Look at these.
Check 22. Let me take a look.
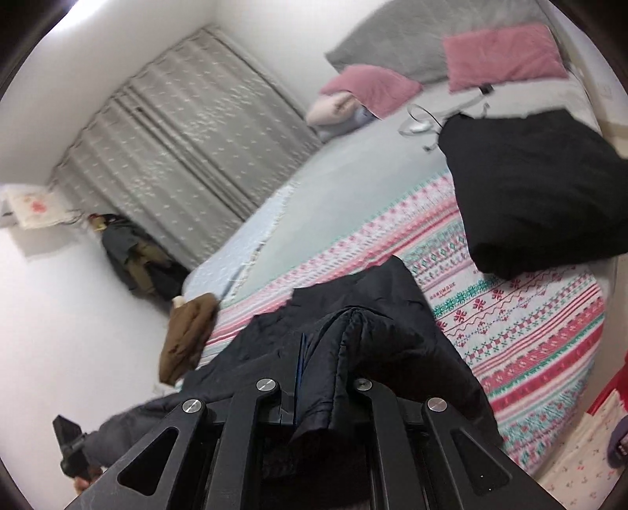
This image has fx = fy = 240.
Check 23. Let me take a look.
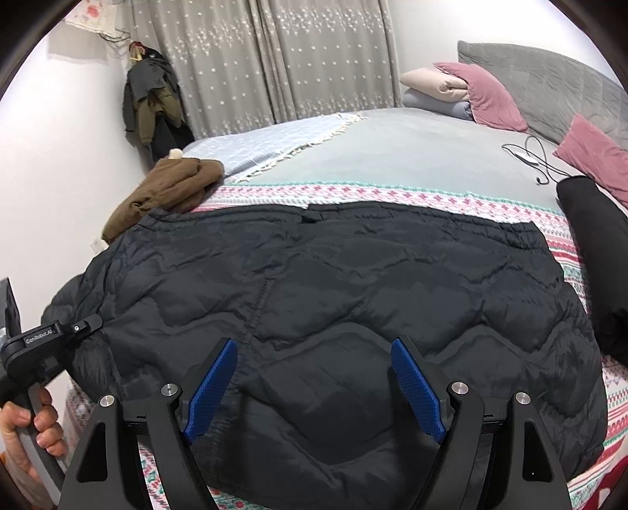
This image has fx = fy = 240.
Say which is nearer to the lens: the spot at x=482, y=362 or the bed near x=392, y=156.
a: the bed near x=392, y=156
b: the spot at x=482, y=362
b
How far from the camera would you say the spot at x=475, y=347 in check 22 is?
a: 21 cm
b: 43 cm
a
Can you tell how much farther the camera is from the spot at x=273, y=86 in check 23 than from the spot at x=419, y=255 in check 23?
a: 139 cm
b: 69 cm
a
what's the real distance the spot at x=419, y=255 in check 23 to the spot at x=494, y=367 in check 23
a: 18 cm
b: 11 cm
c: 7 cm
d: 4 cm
b
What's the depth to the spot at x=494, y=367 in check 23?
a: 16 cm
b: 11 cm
b
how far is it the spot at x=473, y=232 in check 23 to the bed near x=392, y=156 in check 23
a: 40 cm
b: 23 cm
a
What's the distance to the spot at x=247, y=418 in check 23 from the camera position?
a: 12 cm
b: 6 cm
a
